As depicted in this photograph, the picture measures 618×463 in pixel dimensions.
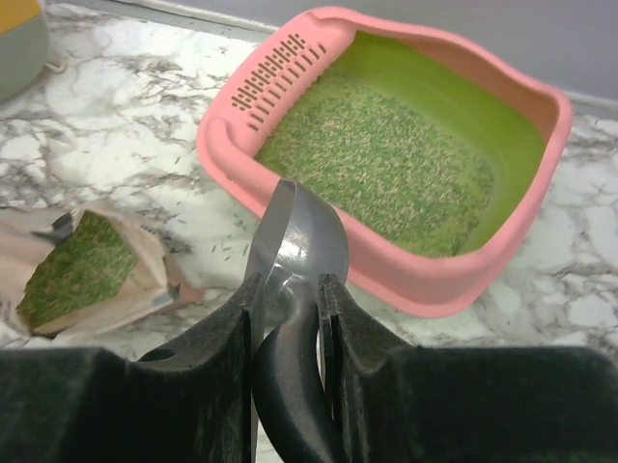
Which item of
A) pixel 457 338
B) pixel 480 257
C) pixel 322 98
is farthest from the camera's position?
pixel 322 98

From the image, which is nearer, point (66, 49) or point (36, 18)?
point (36, 18)

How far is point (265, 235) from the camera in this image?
0.18 meters

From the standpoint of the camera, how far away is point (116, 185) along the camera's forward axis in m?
0.50

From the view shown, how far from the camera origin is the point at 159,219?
1.594ft

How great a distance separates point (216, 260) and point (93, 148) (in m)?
0.24

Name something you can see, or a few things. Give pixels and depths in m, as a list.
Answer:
- scoop [294,227]: 0.169 m

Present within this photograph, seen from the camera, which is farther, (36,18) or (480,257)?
(36,18)

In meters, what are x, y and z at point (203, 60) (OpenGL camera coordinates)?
(-0.158, 0.254, -0.553)

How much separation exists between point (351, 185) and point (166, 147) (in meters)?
0.26

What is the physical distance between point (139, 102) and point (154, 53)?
0.09 meters

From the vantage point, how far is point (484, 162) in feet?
1.62

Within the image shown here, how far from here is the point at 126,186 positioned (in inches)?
19.65

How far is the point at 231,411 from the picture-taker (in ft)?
0.24

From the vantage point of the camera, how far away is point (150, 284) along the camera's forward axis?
0.32m

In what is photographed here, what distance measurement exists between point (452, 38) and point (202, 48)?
0.36 metres

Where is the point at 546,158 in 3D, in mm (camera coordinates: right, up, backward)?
(217, 69, -346)

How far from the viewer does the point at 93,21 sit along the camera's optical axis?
0.58 metres
